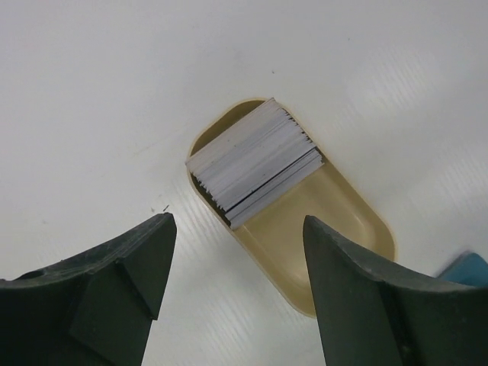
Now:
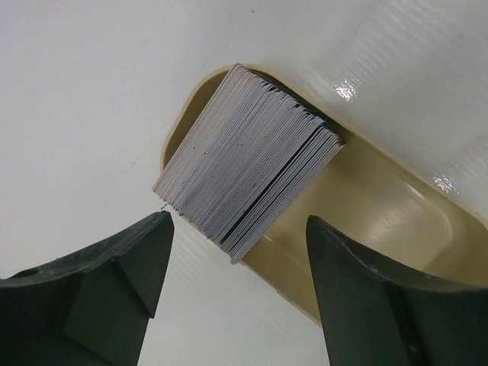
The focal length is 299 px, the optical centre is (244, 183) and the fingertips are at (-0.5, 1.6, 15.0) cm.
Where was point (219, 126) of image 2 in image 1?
[251, 131]
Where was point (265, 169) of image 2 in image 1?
[274, 166]
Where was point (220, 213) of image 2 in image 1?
[233, 189]
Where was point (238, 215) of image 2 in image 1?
[246, 193]
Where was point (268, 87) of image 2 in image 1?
[288, 116]
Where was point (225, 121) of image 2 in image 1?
[255, 129]
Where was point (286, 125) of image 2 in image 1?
[294, 142]
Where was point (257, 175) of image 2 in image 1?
[268, 168]
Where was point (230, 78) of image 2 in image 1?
[265, 105]
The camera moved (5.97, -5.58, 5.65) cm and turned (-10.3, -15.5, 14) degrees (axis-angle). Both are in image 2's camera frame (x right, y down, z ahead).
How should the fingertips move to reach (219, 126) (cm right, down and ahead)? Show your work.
Match in image 1: (251, 131)
Lens distortion: small
With the camera's turn undone = (251, 131) rotated by (10.3, 15.5, -14) degrees = (315, 60)
Shift in x = 315 - 219 = 96 px
Pixels from centre = 315 - 244 = 71 px
Depth = (focal length * move right - pixels from centre * move ahead) / shift = (299 * 5.97 - 71 * 5.65) / 96 = (1785.03 - 401.15) / 96 = 1383.88 / 96 = 14.4 cm
Right of the camera = (x - centre x) * depth / focal length = (219 - 244) * 14.4 / 299 = -1.2 cm
Down from the camera = (y - centre y) * depth / focal length = (126 - 183) * 14.4 / 299 = -2.7 cm
From the fingertips = (right, down, depth) - fingertips = (-1.2, -2.7, 14.4) - (-0.5, 1.6, 15.0) = (-0.7, -4.3, -0.6) cm
Between the fingers? no
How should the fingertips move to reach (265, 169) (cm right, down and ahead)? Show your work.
Match in image 1: (274, 166)
Lens distortion: small
With the camera's turn undone = (274, 166) rotated by (10.3, 15.5, -14) degrees = (349, 90)
Shift in x = 349 - 265 = 84 px
Pixels from centre = 349 - 244 = 105 px
Depth = (focal length * move right - pixels from centre * move ahead) / shift = (299 * 5.97 - 105 * 5.65) / 84 = (1785.03 - 593.25) / 84 = 1191.78 / 84 = 14.2 cm
Right of the camera = (x - centre x) * depth / focal length = (265 - 244) * 14.2 / 299 = 1.0 cm
Down from the camera = (y - centre y) * depth / focal length = (169 - 183) * 14.2 / 299 = -0.7 cm
From the fingertips = (right, down, depth) - fingertips = (1.0, -0.7, 14.2) - (-0.5, 1.6, 15.0) = (1.5, -2.3, -0.8) cm
Between the fingers? no
